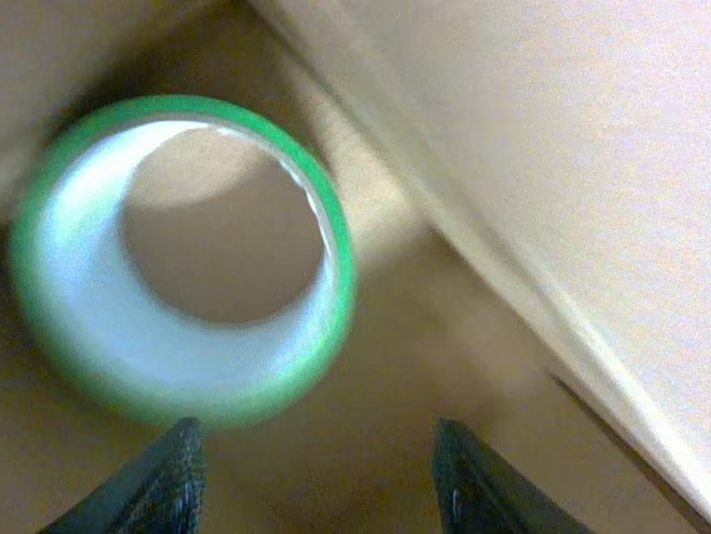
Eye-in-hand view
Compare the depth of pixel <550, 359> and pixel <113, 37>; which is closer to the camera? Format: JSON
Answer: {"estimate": "pixel <113, 37>"}
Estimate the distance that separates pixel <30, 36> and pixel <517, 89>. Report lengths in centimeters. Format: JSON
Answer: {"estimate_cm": 16.5}
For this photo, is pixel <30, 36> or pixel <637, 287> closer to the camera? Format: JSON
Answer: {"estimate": "pixel <30, 36>"}
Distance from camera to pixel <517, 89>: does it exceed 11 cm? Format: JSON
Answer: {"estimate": true}
